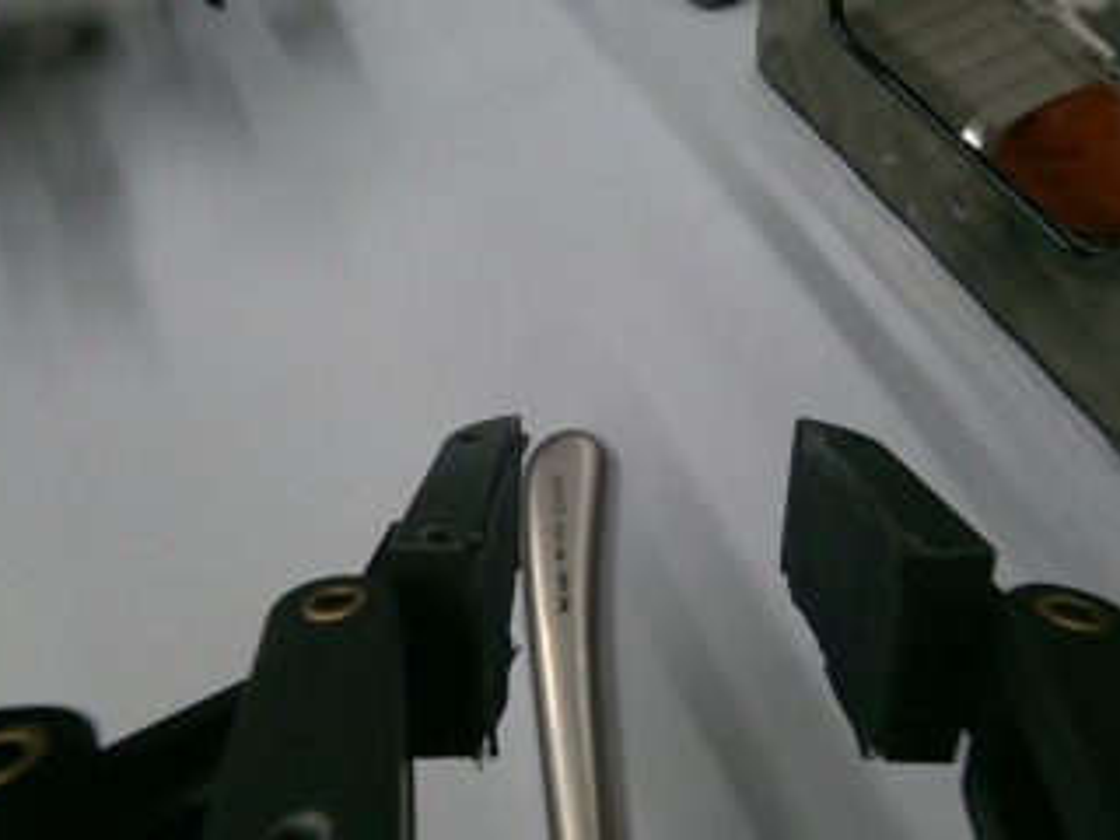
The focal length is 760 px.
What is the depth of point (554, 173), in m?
0.205
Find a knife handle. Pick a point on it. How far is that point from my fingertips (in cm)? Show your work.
Where the fingertips would meet: pixel (640, 464), depth ≈ 11.2 cm
Knife handle: pixel (568, 463), depth ≈ 16.6 cm
Forward = object depth − fingertip depth = 16.6 − 11.2 = 5.4 cm
Right of the fingertips ≈ -1.1 cm
Down from the fingertips ≈ 0.3 cm
Straight-line distance = √(forward² + right² + down²) = √(5.4² + (-1.1)² + 0.3²) = 5.5 cm
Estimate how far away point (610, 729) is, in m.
0.140
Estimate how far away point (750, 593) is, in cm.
14.7
